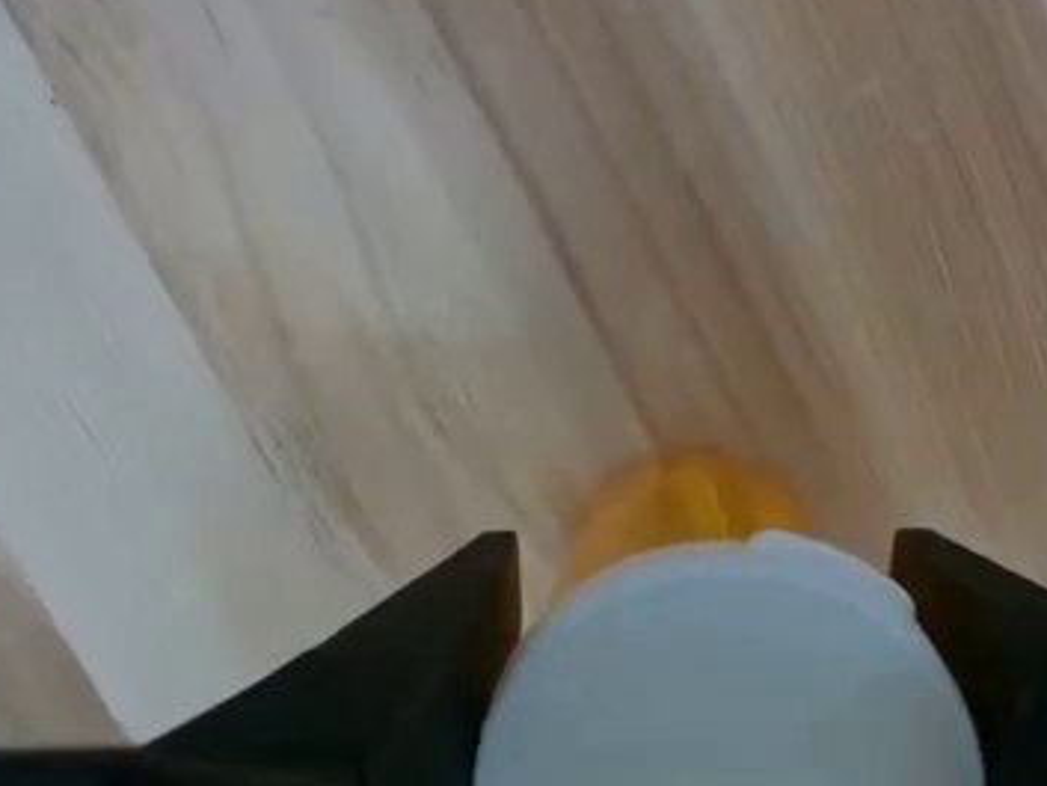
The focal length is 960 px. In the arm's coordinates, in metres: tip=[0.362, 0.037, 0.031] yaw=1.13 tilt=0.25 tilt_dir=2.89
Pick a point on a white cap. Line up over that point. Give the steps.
White cap: pixel (728, 728)
Going straight down, the gripper lands at: (718, 578)
Error right in the image: about -0.001 m
Error up in the image: about -0.006 m
Image right, in the arm's axes = (cos(yaw), sin(yaw)) = (cos(1.13), sin(1.13)) = (0.427, 0.904)
Image up, in the arm's axes = (-sin(yaw), cos(yaw)) = (-0.904, 0.427)
Move = error right * image right + error up * image up = -0.001 * (0.427, 0.904) + (-0.006) * (-0.904, 0.427) = (0.005, -0.003) m
Target = tip + move = (0.362, 0.037) + (0.005, -0.003) = (0.367, 0.034) m
Length of the move = sqrt(0.005^2 + (-0.003)^2) = 0.006 m
Lined up before the move (within 0.02 m)? 0.006 < 0.02, so yes
